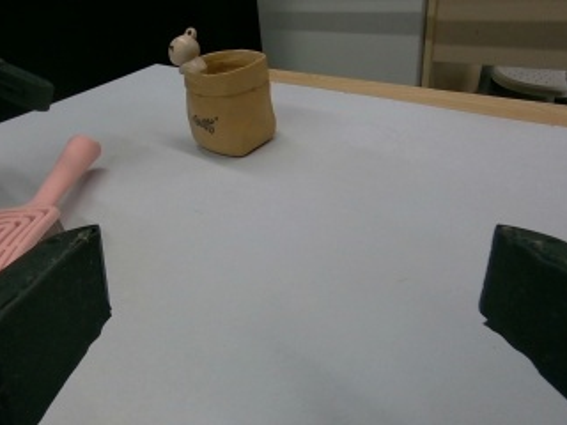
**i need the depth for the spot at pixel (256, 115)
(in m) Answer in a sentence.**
From the lens, the spot at pixel (256, 115) is about 0.336 m away.

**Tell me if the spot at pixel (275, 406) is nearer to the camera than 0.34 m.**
Yep

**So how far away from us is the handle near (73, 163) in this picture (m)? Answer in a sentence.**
The depth of the handle near (73, 163) is 0.322 m.

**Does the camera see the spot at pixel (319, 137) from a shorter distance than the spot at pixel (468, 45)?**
Yep

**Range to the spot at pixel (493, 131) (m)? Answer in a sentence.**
The range from the camera to the spot at pixel (493, 131) is 0.331 m.

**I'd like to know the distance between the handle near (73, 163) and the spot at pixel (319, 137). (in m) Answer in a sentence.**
The 3D distance between the handle near (73, 163) and the spot at pixel (319, 137) comes to 0.222 m.

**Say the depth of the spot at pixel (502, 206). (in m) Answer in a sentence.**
Looking through the camera, the spot at pixel (502, 206) is about 0.252 m away.

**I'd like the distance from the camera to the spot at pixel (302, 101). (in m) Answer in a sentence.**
Relative to the camera, the spot at pixel (302, 101) sits at a depth of 0.441 m.

